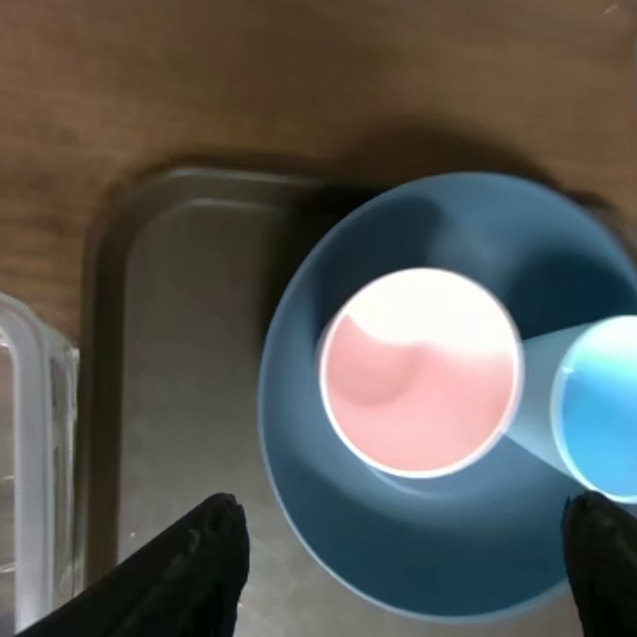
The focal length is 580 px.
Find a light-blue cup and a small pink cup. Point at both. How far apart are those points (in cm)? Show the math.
Light-blue cup: at (614, 407), depth ≈ 27.1 cm
Small pink cup: at (437, 319), depth ≈ 22.7 cm
Gap across the image ≈ 9.6 cm
Depth gap = 27.1 - 22.7 = 4.4 cm
Straight-line distance = sqrt(gap across the image^2 + depth gap^2) = sqrt(9.6^2 + 4.4^2) = 10.6 cm
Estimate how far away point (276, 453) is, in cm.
23.9
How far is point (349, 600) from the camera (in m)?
0.290
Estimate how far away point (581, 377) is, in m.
0.284
